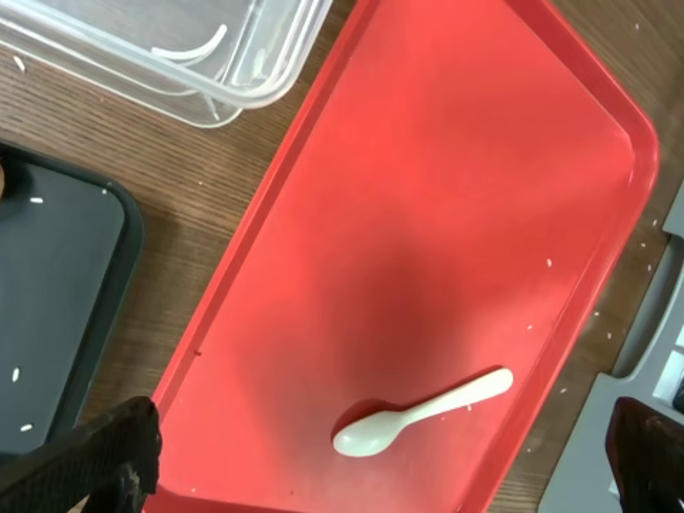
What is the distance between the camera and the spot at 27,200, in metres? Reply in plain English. Roughly 0.233 metres.
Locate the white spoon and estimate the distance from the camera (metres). 422,415, 0.351 metres
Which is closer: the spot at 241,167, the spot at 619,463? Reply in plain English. Should be the spot at 619,463.
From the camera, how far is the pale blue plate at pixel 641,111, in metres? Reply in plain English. I don't see any pale blue plate in this image.
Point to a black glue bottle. I don't see a black glue bottle.
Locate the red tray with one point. 429,187
